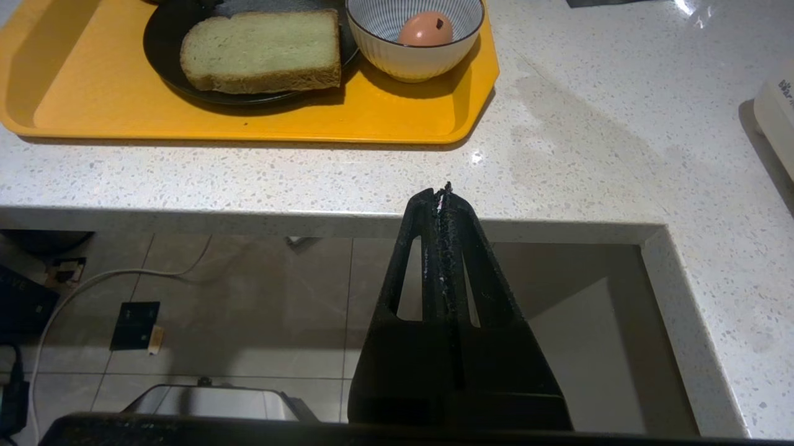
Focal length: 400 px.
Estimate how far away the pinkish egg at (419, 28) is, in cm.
34.5
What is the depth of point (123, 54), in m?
0.38
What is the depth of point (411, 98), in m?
0.37
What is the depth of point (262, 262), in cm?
118.4
